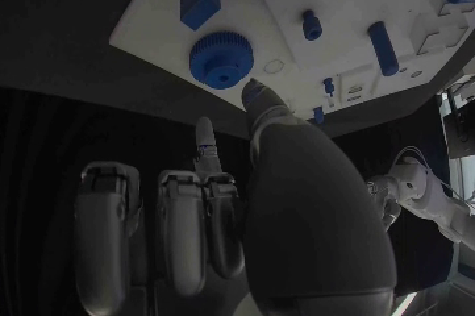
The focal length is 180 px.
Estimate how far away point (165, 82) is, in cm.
18.9
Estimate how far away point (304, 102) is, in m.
0.30
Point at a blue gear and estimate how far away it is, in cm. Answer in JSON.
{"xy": [221, 57], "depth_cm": 13.8}
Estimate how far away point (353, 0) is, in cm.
9.3
